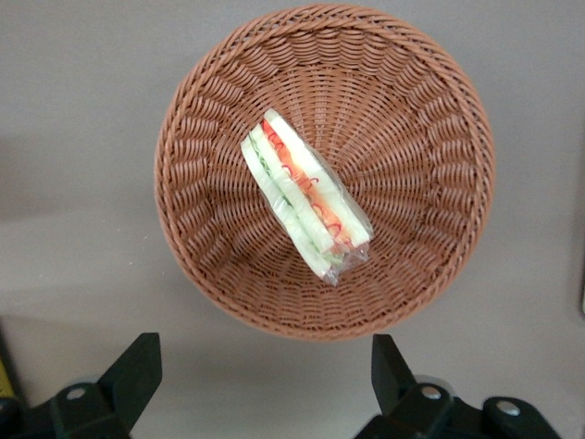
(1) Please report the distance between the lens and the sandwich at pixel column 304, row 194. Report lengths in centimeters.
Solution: Approximately 27.0 cm
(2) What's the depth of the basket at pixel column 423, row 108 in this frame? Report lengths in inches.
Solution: Approximately 12.6 in
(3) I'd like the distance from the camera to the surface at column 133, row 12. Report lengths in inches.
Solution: Approximately 12.7 in
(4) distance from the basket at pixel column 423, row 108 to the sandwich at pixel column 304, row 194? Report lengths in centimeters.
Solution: Approximately 14.3 cm
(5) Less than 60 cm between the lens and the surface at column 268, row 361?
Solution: Yes
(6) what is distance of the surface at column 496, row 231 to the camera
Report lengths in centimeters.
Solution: Approximately 37.5 cm
